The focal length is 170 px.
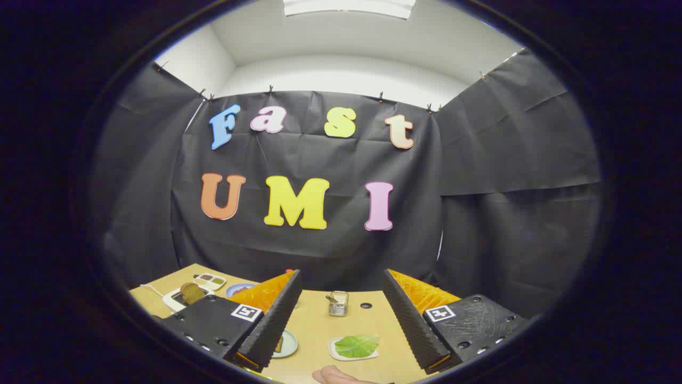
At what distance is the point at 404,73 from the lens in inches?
41.32

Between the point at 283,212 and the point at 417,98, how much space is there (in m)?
1.373

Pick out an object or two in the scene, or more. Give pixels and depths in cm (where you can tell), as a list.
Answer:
- bread slice [191,292]
- plate [287,344]
- small white tray [335,354]
- leafy greens [356,345]
- wooden table [367,320]: 48.9 cm

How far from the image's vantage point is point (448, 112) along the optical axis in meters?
0.910

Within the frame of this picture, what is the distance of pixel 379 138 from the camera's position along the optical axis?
1.020 meters

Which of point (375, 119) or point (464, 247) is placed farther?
point (375, 119)

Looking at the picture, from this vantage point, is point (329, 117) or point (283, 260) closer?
point (283, 260)

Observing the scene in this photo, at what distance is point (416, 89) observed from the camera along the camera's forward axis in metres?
1.073

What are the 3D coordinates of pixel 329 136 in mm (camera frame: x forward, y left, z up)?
(980, 100, 402)

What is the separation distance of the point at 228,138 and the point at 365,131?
0.904 meters

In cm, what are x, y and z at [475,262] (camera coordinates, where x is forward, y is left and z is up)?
(60.1, -64.0, -38.2)

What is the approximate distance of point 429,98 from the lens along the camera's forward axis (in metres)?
1.077

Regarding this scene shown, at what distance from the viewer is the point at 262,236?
34.07 inches

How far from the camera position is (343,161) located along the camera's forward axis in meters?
0.980

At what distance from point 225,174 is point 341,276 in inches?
38.83

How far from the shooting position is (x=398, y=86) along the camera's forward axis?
1.068 metres

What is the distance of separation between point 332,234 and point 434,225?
0.619 metres
